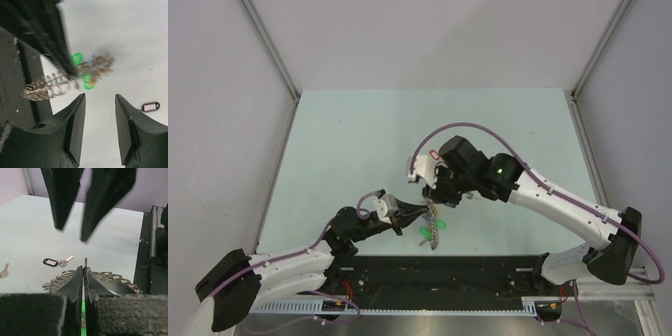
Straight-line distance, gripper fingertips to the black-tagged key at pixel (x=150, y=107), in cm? 27.0 cm
